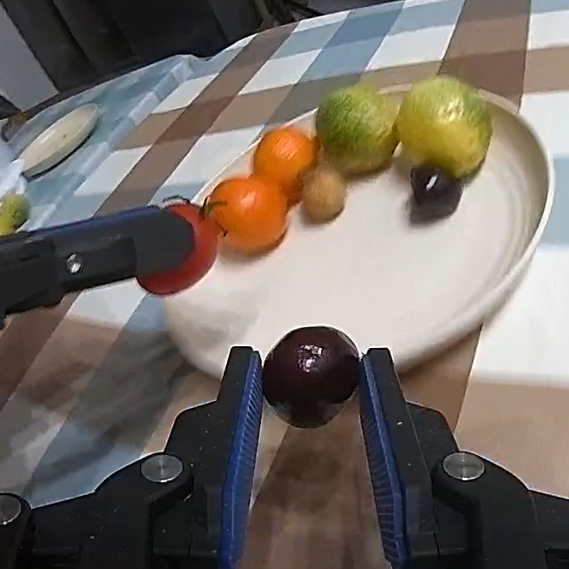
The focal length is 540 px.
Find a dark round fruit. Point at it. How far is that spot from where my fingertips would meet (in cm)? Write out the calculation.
Where the fingertips would meet: at (311, 383), depth ≈ 12.9 cm
Dark round fruit: at (311, 375), depth ≈ 11.0 cm
Ahead = object depth - fingertip depth = 11.0 - 12.9 = -1.9 cm
Right of the fingertips ≈ 0.0 cm
Down from the fingertips ≈ -0.7 cm
Distance = sqrt(ahead^2 + right^2 + down^2) = sqrt((-1.9)^2 + 0.0^2 + (-0.7)^2) = 2.0 cm
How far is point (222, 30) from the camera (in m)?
1.960
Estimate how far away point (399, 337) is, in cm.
20.3
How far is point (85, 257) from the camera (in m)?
0.139
